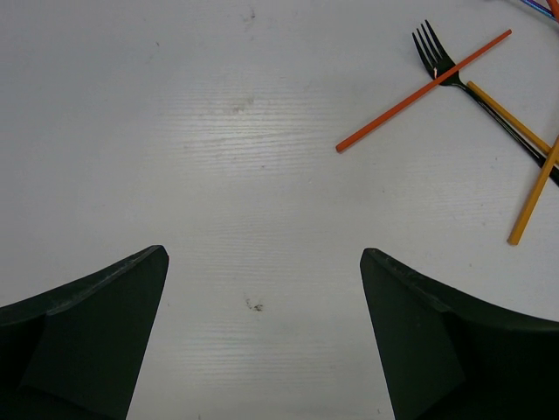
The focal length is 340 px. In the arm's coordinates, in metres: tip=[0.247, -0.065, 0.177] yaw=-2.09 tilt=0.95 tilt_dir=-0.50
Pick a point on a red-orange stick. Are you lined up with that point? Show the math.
Red-orange stick: at (414, 96)
Going straight down, the gripper lands at: (275, 245)
Offset right in the image ≈ 0.126 m
Offset up in the image ≈ 0.134 m
Image right, in the arm's axes = (cos(yaw), sin(yaw)) = (cos(-2.09), sin(-2.09)) = (-0.496, -0.868)
Image up, in the arm's axes = (-sin(yaw), cos(yaw)) = (0.868, -0.496)
Move = offset right * image right + offset up * image up = 0.126 * (-0.496, -0.868) + 0.134 * (0.868, -0.496) = (0.054, -0.176) m
Goal = tip + move = (0.247, -0.065) + (0.054, -0.176) = (0.301, -0.241) m
Distance to move = sqrt(0.054^2 + (-0.176)^2) = 0.184 m
Lined up (within 0.02 m)? 0.184 >= 0.02, so no
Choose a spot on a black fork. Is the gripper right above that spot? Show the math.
Black fork: at (438, 61)
Going straight down, the gripper lands at: (275, 245)
Offset right in the image ≈ 0.148 m
Offset up in the image ≈ 0.166 m
Image right, in the arm's axes = (cos(yaw), sin(yaw)) = (cos(-2.09), sin(-2.09)) = (-0.496, -0.868)
Image up, in the arm's axes = (-sin(yaw), cos(yaw)) = (0.868, -0.496)
Move = offset right * image right + offset up * image up = 0.148 * (-0.496, -0.868) + 0.166 * (0.868, -0.496) = (0.071, -0.211) m
Goal = tip + move = (0.247, -0.065) + (0.071, -0.211) = (0.318, -0.276) m
Distance to move = sqrt(0.071^2 + (-0.211)^2) = 0.223 m
Lined up (within 0.02 m)? 0.223 >= 0.02, so no
